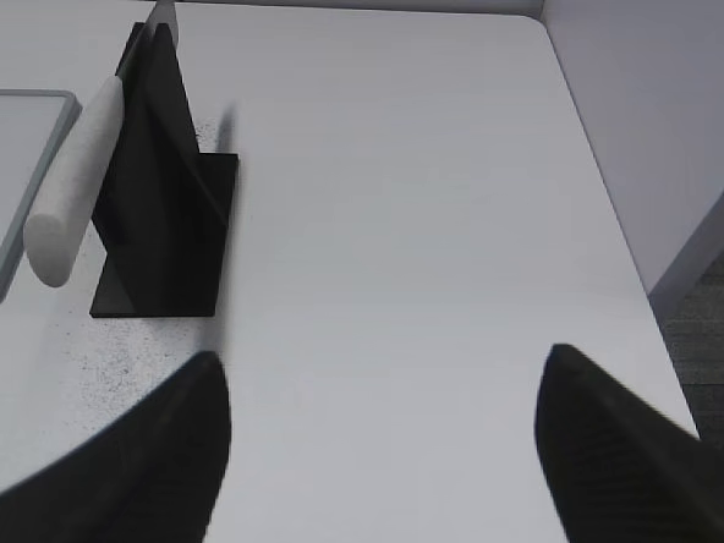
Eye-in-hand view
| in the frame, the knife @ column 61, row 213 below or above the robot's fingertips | above |
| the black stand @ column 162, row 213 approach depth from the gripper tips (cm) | 27 |
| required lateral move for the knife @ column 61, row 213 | left |
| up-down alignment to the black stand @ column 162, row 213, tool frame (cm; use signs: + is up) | -5 |
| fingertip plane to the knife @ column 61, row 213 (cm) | 15 |
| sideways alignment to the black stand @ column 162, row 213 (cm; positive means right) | -14 |
